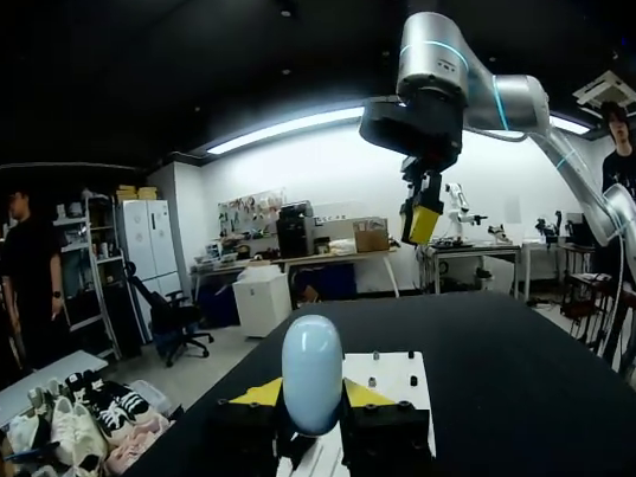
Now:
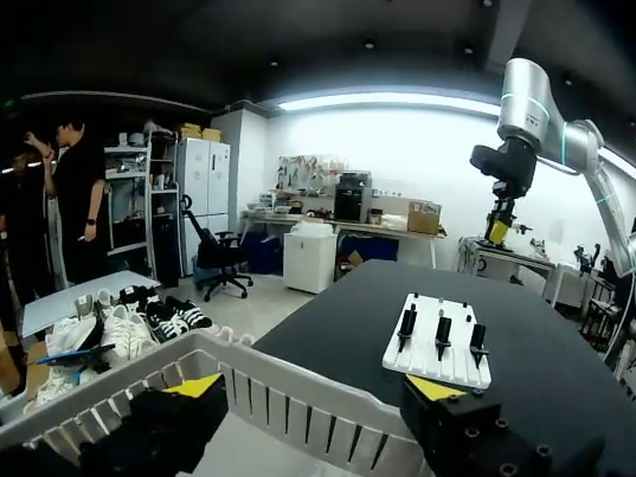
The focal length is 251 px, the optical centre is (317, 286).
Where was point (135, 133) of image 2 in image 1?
[73, 203]
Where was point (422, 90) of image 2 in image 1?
[346, 104]
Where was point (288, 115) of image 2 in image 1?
[219, 159]
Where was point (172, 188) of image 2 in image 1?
[117, 255]
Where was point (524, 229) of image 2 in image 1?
[478, 219]
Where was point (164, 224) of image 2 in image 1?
[115, 293]
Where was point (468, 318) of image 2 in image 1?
[413, 381]
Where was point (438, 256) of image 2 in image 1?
[396, 270]
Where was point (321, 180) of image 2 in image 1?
[262, 219]
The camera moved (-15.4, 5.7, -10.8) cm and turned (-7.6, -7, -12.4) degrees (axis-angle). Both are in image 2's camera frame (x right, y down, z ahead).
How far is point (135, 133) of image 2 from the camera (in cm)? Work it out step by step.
Match in image 1: (73, 203)
Lens distortion: too large to triangulate
Estimated depth ≈ 202.1 cm
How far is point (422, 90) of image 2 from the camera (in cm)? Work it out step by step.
Match in image 1: (346, 104)
Lens distortion: too large to triangulate
Estimated depth ≈ 218.9 cm
